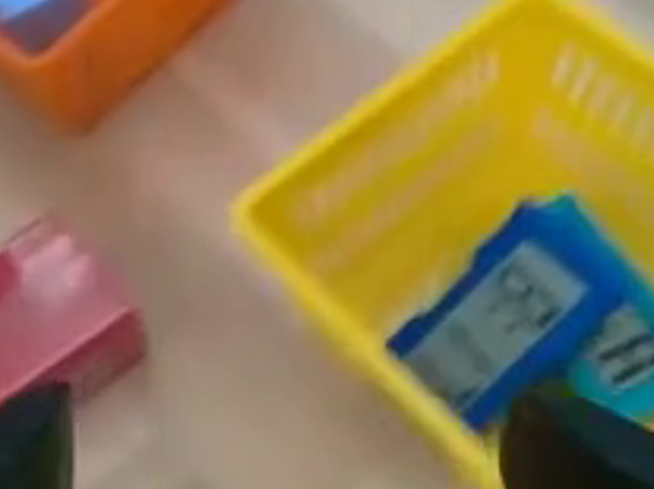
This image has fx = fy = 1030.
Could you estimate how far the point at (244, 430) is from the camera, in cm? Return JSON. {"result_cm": 28.7}
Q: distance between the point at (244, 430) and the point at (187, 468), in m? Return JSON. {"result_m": 0.019}
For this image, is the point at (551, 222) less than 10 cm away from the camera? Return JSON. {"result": false}
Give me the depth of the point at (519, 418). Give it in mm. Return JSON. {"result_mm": 105}
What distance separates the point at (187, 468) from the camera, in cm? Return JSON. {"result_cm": 28.1}
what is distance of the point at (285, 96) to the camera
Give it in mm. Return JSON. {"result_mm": 342}
